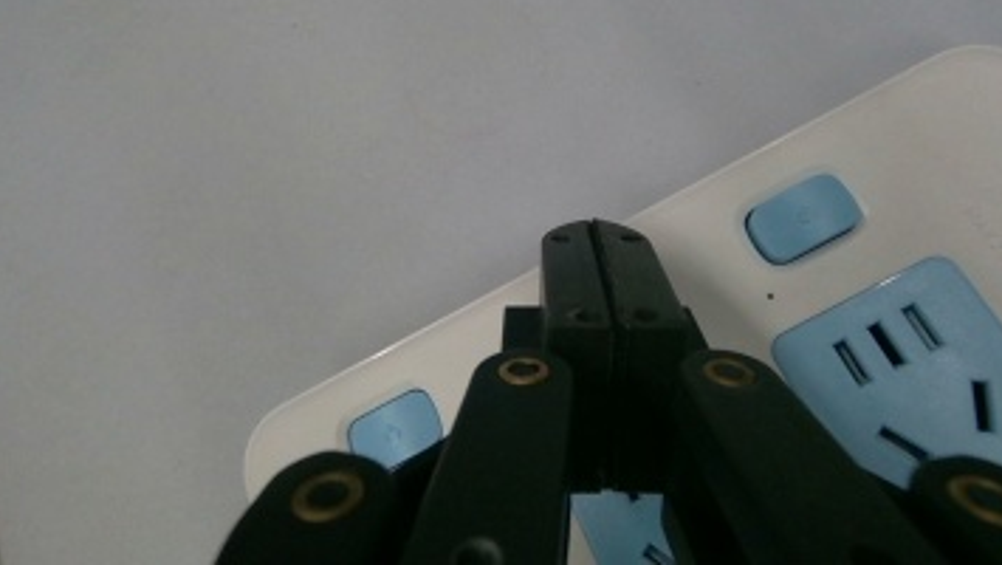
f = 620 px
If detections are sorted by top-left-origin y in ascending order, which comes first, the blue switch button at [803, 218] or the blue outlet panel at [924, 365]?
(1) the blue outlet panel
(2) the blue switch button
(2) the blue switch button

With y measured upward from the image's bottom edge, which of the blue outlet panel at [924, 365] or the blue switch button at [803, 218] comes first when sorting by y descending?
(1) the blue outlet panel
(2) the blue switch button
(2) the blue switch button

